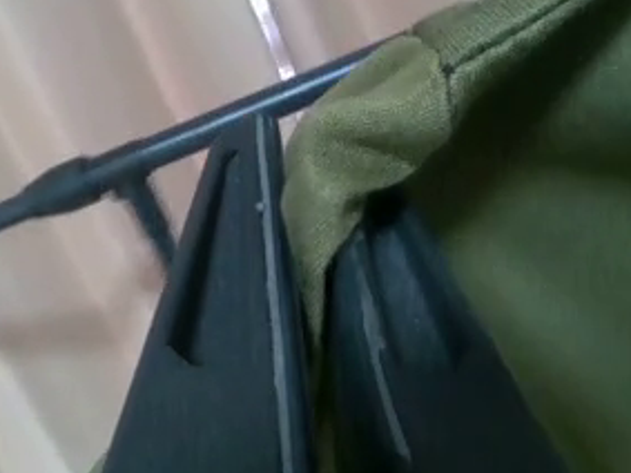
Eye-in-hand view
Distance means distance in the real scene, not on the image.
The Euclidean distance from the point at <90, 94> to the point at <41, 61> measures 0.05 metres.
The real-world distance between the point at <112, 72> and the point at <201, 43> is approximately 0.09 metres.
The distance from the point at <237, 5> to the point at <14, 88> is 0.22 metres.
